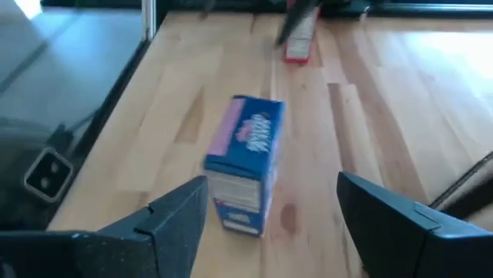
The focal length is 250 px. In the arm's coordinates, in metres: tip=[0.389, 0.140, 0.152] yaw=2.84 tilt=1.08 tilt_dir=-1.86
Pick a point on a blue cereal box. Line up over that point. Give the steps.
Blue cereal box: at (240, 162)
Going straight down, the gripper lands at: (267, 274)
Gap right in the picture ≈ -0.018 m
Gap up in the picture ≈ 0.036 m
Picture right, in the arm's axes = (cos(yaw), sin(yaw)) = (cos(2.84), sin(2.84)) = (-0.955, 0.297)
Picture up, in the arm's axes = (-sin(yaw), cos(yaw)) = (-0.297, -0.955)
Move = gap right × picture right + gap up × picture up = -0.018 × (-0.955, 0.297) + 0.036 × (-0.297, -0.955) = (0.006, -0.040) m
New position = tip + move = (0.389, 0.140) + (0.006, -0.040) = (0.395, 0.100) m
Length of the move = √(0.006² + (-0.040)²) = 0.040 m
Lined up before the move (within 0.02 m)? 0.040 ≥ 0.02, so no
